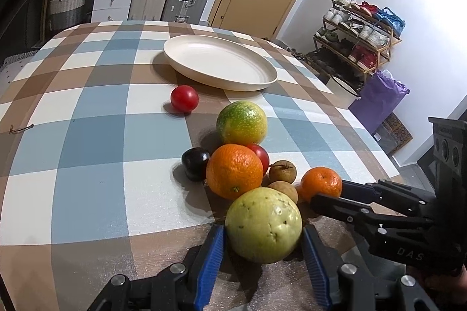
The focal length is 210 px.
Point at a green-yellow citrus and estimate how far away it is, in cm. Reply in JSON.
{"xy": [242, 127], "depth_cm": 17.2}
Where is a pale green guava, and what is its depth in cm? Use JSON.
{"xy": [264, 225], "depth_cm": 10.4}
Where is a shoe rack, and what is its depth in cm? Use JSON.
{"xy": [359, 49], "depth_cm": 125.1}
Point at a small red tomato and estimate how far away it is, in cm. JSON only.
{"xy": [184, 98], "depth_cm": 19.1}
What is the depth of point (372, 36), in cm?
110.3
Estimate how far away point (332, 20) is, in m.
1.299
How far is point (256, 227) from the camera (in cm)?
10.4
